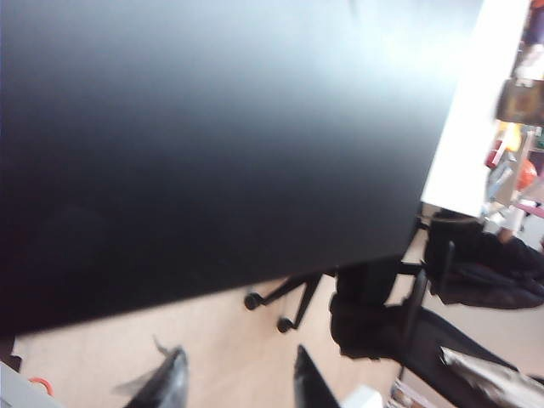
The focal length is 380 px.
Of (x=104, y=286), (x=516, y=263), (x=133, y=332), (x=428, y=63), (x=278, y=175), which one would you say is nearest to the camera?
(x=104, y=286)

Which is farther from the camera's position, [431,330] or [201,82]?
[431,330]

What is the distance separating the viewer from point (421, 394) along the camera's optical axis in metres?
3.600

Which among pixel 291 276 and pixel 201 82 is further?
pixel 291 276

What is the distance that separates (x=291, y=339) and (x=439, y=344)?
2.536 feet

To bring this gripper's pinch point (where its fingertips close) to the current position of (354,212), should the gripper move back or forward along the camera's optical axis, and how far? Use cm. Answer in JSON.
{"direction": "forward", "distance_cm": 4.7}

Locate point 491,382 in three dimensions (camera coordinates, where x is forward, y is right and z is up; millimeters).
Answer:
(987, 541, -454)

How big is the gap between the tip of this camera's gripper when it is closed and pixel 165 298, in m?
0.032

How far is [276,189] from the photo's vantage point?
0.092m

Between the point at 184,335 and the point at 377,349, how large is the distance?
68.5 cm

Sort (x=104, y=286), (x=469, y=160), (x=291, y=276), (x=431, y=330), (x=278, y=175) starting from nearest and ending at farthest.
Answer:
1. (x=104, y=286)
2. (x=278, y=175)
3. (x=291, y=276)
4. (x=469, y=160)
5. (x=431, y=330)

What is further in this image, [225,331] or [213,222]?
[225,331]

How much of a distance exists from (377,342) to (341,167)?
1.408 m

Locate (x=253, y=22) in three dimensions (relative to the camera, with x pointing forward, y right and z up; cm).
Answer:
(7.0, -0.5, 3.3)

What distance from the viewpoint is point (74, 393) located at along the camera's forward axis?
2.914 ft

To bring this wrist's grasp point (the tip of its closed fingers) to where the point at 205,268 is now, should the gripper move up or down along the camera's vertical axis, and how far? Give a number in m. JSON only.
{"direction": "up", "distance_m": 0.025}

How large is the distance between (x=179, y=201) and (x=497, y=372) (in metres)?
1.191

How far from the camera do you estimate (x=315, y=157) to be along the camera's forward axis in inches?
4.06

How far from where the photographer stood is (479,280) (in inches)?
82.89

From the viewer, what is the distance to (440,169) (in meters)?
0.362

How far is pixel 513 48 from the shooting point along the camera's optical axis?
2.007 feet

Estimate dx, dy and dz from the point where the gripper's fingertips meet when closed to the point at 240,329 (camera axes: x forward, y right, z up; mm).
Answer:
(1373, -140, -434)

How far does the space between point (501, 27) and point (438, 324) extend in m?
1.134

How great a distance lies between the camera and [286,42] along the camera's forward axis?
0.079m

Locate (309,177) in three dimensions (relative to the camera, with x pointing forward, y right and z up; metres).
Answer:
(0.104, 0.008, 0.008)

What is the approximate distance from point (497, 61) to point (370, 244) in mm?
452

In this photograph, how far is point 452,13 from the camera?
0.168m
